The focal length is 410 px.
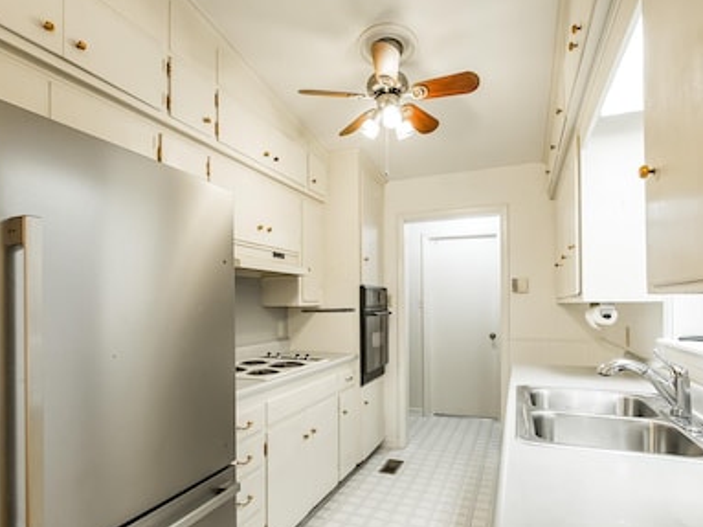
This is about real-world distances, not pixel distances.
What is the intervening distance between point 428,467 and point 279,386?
158 cm

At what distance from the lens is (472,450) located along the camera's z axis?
318 cm

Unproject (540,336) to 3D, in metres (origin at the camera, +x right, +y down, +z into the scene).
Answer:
(1.50, 0.61, 3.15)

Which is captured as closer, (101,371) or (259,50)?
(101,371)

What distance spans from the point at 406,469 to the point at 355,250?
1.65 m

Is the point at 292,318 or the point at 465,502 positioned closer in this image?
the point at 465,502

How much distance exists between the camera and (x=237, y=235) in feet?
6.83

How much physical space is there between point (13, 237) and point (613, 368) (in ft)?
5.88

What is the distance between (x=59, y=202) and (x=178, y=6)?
131 centimetres

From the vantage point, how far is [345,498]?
2.39 metres

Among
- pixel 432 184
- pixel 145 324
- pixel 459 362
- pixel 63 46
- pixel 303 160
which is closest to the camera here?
pixel 145 324

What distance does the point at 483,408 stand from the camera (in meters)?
4.13

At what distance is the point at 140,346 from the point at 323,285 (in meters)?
2.07

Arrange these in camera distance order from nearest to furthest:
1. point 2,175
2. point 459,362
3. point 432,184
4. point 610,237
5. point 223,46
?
point 2,175, point 610,237, point 223,46, point 432,184, point 459,362

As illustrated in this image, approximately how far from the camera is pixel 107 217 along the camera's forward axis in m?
0.97

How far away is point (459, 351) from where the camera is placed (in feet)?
14.2

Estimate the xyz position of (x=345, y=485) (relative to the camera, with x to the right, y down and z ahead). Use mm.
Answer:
(-33, 1507, 2577)

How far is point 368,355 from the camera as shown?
2.96 metres

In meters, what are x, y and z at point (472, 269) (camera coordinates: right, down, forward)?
(1.29, 0.10, 4.34)

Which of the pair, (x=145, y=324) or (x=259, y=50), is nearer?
(x=145, y=324)

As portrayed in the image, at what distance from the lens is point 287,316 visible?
10.1 ft

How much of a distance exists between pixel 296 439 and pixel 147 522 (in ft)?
3.66

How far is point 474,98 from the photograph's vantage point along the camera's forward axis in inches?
97.1
